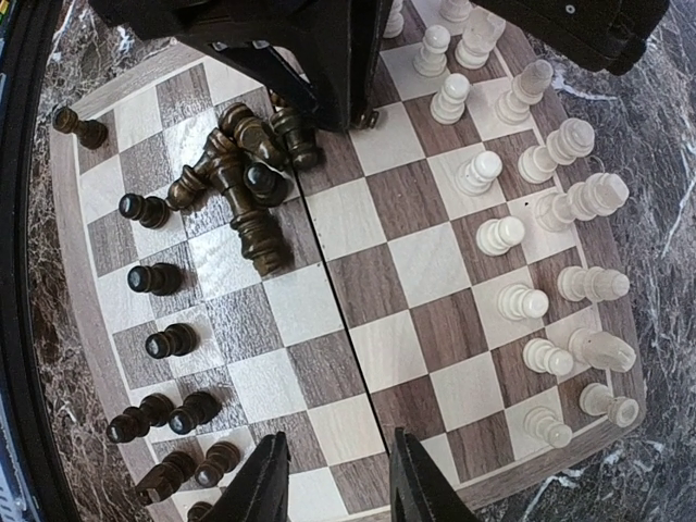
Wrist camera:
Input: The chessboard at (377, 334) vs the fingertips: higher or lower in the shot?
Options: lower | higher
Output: higher
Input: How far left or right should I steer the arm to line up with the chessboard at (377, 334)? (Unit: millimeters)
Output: right 17 millimeters
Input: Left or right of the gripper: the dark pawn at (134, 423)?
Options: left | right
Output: left
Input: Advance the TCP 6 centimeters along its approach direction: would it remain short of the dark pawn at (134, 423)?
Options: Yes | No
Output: No
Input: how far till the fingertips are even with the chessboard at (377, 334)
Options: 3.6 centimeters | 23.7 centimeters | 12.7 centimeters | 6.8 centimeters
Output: 6.8 centimeters
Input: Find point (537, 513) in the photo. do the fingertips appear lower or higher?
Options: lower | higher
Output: higher
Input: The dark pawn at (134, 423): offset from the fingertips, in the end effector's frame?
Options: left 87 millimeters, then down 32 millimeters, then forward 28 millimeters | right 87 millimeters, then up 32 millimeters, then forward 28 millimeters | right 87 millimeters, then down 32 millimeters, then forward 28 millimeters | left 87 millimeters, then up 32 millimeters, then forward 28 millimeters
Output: left 87 millimeters, then down 32 millimeters, then forward 28 millimeters
